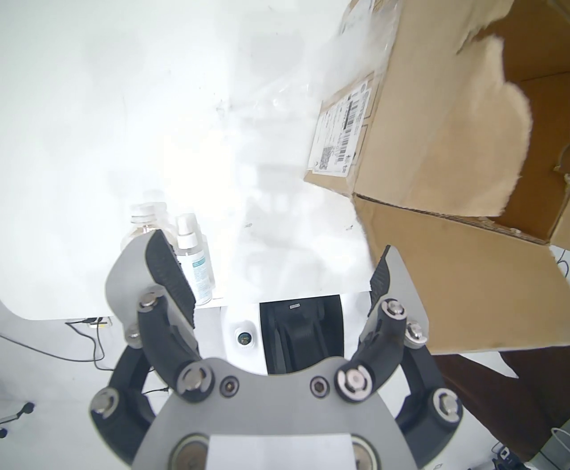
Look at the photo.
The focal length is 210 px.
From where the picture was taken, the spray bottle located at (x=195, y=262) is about 0.311 metres away.
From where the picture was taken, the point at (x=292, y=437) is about 0.047 metres away.
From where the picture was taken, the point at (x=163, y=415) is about 0.051 metres away.
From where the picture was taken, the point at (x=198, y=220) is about 0.327 metres away.
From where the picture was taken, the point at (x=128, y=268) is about 0.086 metres away.
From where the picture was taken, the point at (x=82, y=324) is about 0.981 metres away.
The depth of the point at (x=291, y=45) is 0.270 metres.
